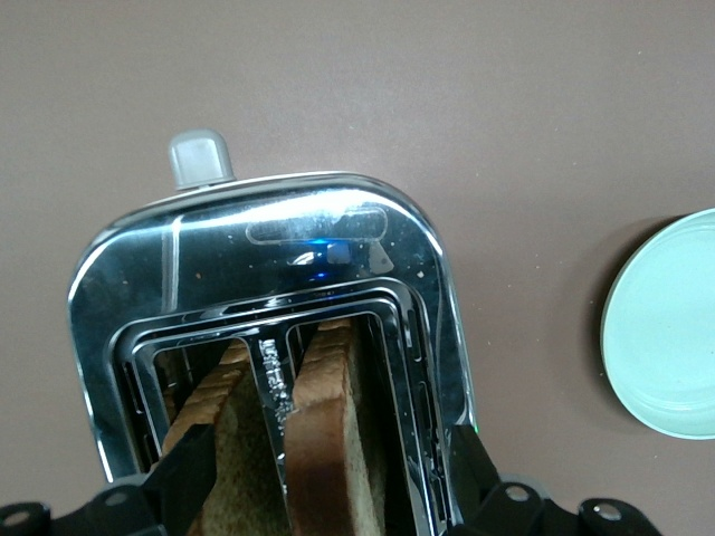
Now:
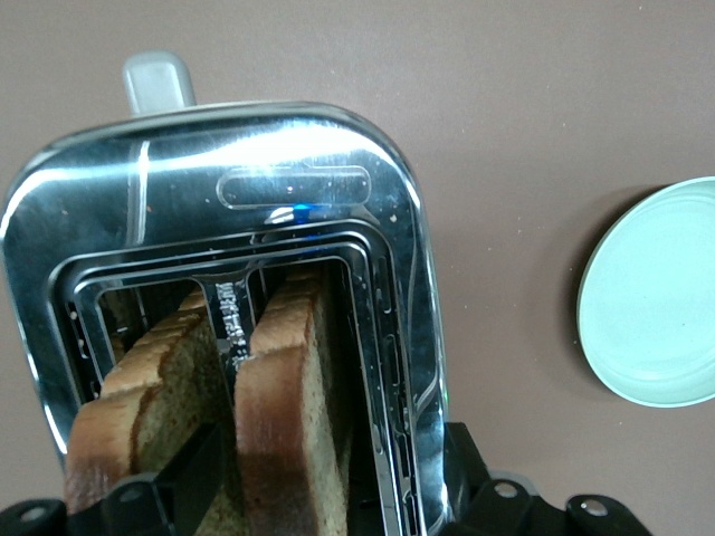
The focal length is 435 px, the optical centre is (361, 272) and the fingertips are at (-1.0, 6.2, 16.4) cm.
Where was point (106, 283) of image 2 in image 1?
[160, 344]
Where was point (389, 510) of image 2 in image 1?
out of view
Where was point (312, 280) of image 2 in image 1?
[343, 329]
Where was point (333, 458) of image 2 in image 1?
[370, 503]
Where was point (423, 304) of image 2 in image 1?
[452, 352]
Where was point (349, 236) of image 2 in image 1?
[379, 292]
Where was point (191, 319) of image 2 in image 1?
[234, 376]
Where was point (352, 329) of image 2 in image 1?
[385, 378]
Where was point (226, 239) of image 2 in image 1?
[267, 300]
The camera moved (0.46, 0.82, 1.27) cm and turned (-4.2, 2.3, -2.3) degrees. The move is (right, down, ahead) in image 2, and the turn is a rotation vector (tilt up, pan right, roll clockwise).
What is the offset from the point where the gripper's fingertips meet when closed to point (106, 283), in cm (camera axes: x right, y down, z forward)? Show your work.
Same point in image 1: (160, 344)
Lens distortion: small
Corrected for the turn = (160, 344) rotated by (4.2, -2.3, 2.3) degrees = (138, 304)
Disparity in x = 138 - 106 = 32 px
Pixels from centre = 138 - 361 = -223 px
Depth = (focal length × move right - pixels from centre × move ahead) / disparity = (435 × 0.46 - (-223) × 1.27) / 32 = (200.1 - (-283.21)) / 32 = 483.31 / 32 = 15.1 cm
Right of the camera = (x - centre x) × depth / focal length = (106 - 361) × 15.1 / 435 = -8.9 cm
Down from the camera = (y - centre y) × depth / focal length = (283 - 272) × 15.1 / 435 = 0.4 cm
From the fingertips = (right, down, depth) - fingertips = (-8.9, 0.4, 15.1) - (-1.0, 6.2, 16.4) = (-7.9, -5.8, -1.3) cm
Would closing now pinch that exact spot? no
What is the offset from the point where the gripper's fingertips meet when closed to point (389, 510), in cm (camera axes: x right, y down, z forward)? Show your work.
Same point in image 1: out of view, so can't triangulate
Estimated depth ≈ 18.2 cm
Right of the camera = (x - centre x) × depth / focal length = (389 - 361) × 18.2 / 435 = 1.2 cm
Down from the camera = (y - centre y) × depth / focal length = (510 - 272) × 18.2 / 435 = 10.0 cm
From the fingertips = (right, down, depth) - fingertips = (1.2, 10.0, 18.2) - (-1.0, 6.2, 16.4) = (2.2, 3.8, 1.8) cm
Would closing now pinch that exact spot? no
